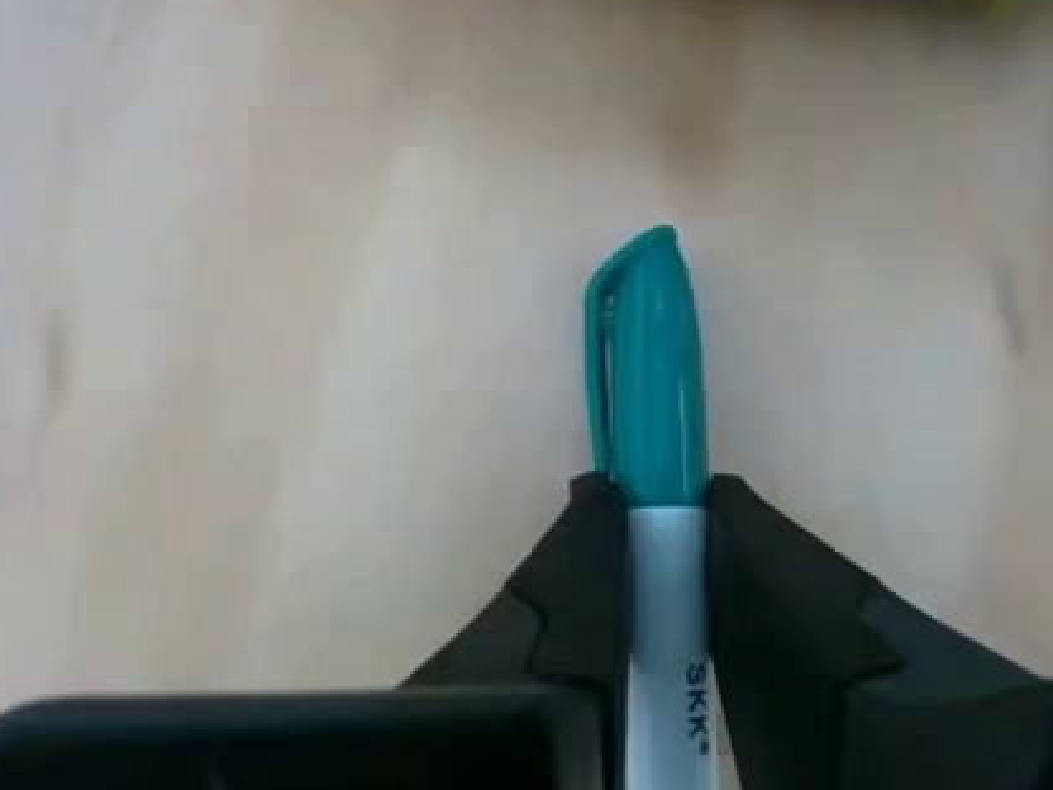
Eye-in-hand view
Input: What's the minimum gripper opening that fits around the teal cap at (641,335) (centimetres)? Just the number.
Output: 1.5
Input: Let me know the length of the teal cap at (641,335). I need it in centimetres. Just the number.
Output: 3.3
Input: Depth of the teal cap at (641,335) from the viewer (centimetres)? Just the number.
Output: 10.1
